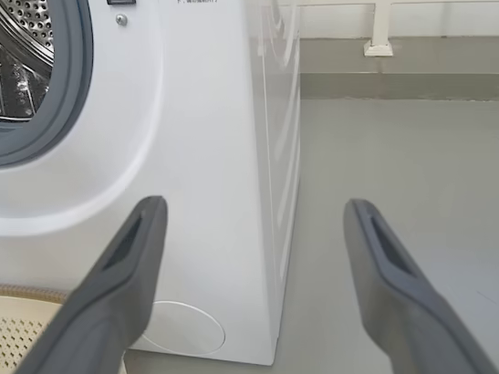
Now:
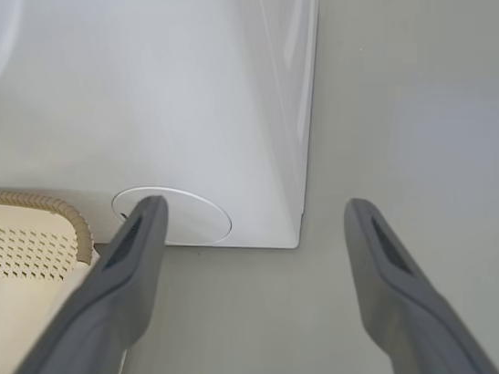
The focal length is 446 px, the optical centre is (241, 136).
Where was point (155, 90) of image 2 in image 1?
[199, 231]
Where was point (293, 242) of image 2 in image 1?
[269, 359]
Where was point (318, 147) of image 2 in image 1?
[293, 287]
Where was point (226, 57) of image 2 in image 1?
[249, 217]
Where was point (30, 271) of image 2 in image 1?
hidden
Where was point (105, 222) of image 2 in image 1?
hidden
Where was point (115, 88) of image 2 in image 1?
[174, 226]
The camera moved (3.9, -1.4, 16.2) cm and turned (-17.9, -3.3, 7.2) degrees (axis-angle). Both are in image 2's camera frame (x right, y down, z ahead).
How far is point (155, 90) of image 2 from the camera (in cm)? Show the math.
In image 1: (199, 231)
Lens distortion: small
Corrected for the turn = (199, 231) rotated by (17.9, 3.3, -7.2) degrees = (229, 93)
Shift in x = 229 - 155 = 74 px
Pixels from centre = 229 - 241 = -12 px
Depth = (focal length · move right - pixels from centre · move ahead) / shift = (446 · 3.9 - (-12) · 16.2) / 74 = (1739.4 - (-194.4)) / 74 = 1933.8 / 74 = 26.1 cm
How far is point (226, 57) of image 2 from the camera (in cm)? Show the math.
In image 1: (249, 217)
Lens distortion: small
Corrected for the turn = (249, 217) rotated by (17.9, 3.3, -7.2) degrees = (276, 74)
Shift in x = 276 - 226 = 50 px
Pixels from centre = 276 - 241 = 35 px
Depth = (focal length · move right - pixels from centre · move ahead) / shift = (446 · 3.9 - 35 · 16.2) / 50 = (1739.4 - 567) / 50 = 1172.4 / 50 = 23.4 cm
